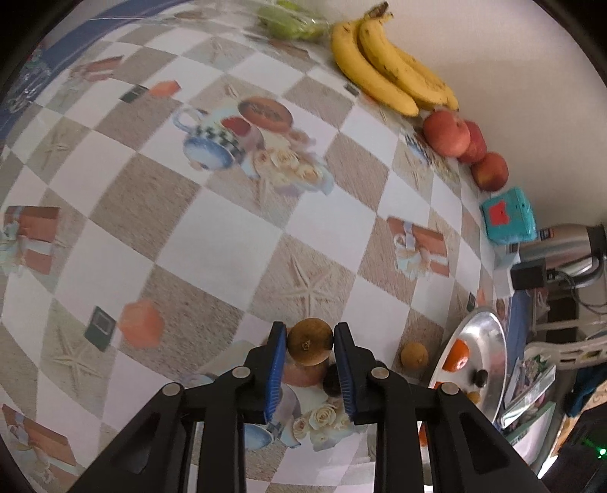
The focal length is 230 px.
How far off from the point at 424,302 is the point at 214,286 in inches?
7.49

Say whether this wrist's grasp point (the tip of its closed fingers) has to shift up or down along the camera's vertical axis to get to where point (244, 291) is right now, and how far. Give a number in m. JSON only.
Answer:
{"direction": "up", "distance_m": 0.020}

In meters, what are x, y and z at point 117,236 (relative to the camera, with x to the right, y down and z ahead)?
(-0.125, -0.021, 0.115)

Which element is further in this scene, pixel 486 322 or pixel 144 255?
pixel 486 322

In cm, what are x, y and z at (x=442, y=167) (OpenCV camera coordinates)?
(19.3, -14.3, 27.2)

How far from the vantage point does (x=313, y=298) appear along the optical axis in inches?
6.45

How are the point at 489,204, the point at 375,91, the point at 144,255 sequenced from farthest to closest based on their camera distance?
the point at 489,204, the point at 375,91, the point at 144,255

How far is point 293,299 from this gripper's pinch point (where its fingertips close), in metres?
0.032

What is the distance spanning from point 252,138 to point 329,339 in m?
0.160

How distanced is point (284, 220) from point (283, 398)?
0.413 ft

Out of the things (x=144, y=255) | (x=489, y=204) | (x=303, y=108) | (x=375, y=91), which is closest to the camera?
(x=144, y=255)

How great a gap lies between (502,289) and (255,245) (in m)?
0.385

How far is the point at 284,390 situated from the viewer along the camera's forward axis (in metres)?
0.143

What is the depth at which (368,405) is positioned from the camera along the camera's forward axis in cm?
6.7

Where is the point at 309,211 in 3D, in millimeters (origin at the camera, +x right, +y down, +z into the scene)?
(1, -42, 174)

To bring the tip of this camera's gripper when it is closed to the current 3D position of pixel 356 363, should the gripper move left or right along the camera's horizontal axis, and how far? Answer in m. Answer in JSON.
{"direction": "right", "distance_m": 0.020}

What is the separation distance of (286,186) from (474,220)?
0.297 meters

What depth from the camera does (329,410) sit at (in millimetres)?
154

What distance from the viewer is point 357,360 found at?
0.091m

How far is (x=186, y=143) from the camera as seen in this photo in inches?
5.59

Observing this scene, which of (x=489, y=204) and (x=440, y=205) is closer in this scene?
(x=440, y=205)

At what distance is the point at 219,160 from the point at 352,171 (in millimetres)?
117

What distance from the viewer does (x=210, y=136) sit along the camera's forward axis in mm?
151

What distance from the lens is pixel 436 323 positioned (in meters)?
0.215

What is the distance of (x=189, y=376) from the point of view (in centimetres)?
12.1

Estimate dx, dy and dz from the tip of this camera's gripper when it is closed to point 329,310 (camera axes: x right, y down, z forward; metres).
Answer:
(0.016, -0.003, 0.037)

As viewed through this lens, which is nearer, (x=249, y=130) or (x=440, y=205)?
(x=249, y=130)
